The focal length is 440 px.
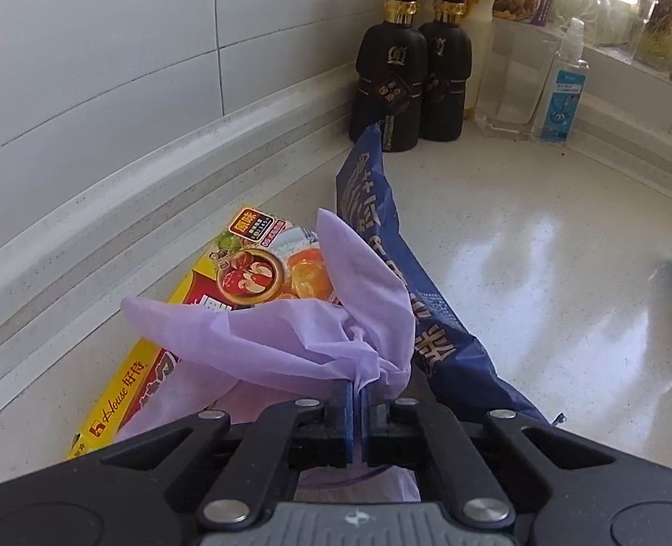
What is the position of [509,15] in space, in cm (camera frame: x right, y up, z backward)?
(18.2, 27.6, -38.6)

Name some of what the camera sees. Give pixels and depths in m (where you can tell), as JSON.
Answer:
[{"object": "counter", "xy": [566, 263], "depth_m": 0.274}, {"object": "purple bag", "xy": [300, 328], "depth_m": 0.146}, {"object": "blue wrapper", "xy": [389, 245]}, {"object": "yellow box", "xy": [217, 292], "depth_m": 0.201}]

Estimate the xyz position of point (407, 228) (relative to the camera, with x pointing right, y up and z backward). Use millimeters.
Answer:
(47, 30, -289)

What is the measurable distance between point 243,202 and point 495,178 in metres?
0.20

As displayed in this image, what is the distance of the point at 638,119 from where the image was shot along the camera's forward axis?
35.5 centimetres

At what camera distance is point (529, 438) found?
0.275ft

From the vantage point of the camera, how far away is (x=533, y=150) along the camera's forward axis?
15.26 inches

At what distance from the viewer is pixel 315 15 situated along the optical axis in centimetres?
28.9

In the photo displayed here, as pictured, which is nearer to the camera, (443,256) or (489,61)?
(443,256)

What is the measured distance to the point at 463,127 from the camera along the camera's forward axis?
40.7 cm

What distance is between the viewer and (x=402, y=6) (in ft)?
0.93

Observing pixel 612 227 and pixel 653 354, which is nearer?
pixel 653 354

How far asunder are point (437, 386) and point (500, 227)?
172mm

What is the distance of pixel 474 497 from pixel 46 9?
0.758ft

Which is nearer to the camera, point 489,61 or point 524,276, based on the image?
point 524,276

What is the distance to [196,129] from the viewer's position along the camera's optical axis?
0.26 metres

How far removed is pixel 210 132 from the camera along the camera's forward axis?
0.27 m

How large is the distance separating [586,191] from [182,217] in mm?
331
